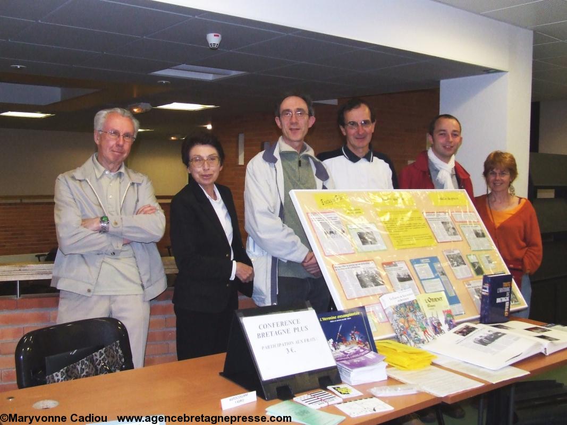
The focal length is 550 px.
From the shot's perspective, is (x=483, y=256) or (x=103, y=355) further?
(x=483, y=256)

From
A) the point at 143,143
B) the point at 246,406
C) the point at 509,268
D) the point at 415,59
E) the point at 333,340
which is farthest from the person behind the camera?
the point at 143,143

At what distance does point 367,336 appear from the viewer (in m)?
2.12

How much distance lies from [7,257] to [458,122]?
731 centimetres

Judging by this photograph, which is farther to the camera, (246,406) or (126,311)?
(126,311)

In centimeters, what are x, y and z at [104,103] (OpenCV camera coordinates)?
(-279, -171, 856)

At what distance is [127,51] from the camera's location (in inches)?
184

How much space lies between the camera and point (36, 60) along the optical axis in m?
5.04

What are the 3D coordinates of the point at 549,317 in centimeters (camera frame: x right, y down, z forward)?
(283, 112, 584)

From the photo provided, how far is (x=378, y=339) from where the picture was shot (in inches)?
89.0

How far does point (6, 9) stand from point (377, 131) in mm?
5848

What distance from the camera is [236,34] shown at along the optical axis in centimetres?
405

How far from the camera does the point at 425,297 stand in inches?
97.3

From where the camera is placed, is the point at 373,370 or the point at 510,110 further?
the point at 510,110

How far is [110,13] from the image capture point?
141 inches

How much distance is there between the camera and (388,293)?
7.84ft

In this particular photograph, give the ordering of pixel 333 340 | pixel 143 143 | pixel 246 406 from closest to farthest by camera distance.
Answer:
pixel 246 406, pixel 333 340, pixel 143 143

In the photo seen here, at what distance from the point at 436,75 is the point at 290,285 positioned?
3.40m

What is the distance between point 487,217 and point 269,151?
5.77ft

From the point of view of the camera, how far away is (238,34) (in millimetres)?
4066

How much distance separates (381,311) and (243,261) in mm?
904

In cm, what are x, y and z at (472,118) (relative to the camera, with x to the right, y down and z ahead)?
(181, -91, 527)

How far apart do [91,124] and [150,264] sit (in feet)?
31.3
